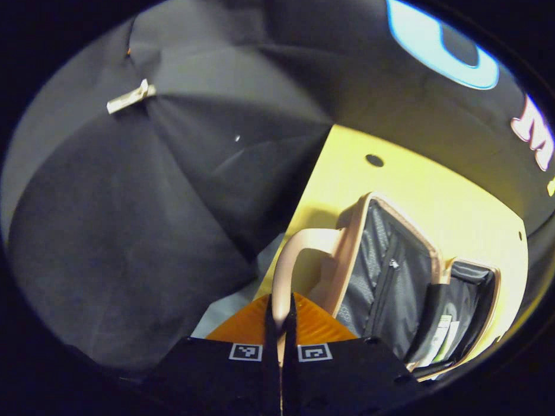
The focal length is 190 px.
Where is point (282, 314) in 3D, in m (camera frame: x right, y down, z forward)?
(0.003, 0.077, 0.104)

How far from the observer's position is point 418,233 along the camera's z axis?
0.23m

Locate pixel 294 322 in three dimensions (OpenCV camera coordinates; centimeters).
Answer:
(1.0, 7.8, 9.4)

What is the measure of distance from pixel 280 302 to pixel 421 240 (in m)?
0.27

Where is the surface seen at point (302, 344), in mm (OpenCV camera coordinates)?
(11, 75, 69)

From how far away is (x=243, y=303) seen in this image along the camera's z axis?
2.761 feet

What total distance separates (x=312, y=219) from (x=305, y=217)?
14mm

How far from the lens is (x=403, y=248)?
250 mm

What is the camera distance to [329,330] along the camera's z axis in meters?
0.08

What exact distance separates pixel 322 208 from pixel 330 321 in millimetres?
265

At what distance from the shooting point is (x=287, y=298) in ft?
0.38

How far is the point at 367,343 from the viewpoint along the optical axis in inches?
2.36

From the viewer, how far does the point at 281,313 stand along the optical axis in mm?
104

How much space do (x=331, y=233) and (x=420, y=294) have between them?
0.23 metres

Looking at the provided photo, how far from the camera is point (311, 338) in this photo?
7.4 centimetres

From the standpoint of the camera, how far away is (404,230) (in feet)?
0.79
